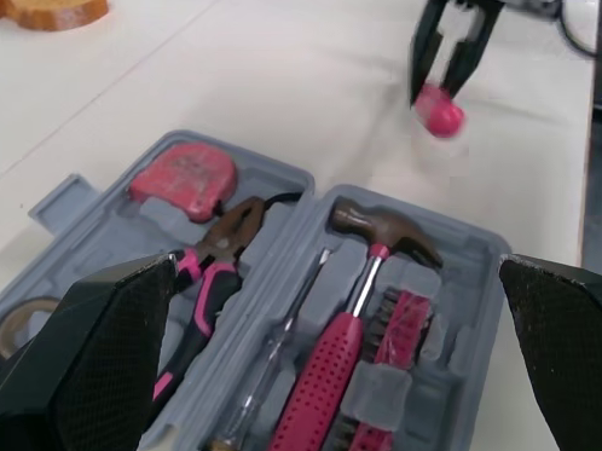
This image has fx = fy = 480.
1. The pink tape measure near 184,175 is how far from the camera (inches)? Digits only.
12.3
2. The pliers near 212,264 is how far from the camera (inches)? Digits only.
10.8
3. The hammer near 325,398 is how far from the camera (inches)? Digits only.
8.9
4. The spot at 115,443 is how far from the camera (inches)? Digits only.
2.7
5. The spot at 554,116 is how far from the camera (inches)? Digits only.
16.2
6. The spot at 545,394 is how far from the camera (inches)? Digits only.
3.3
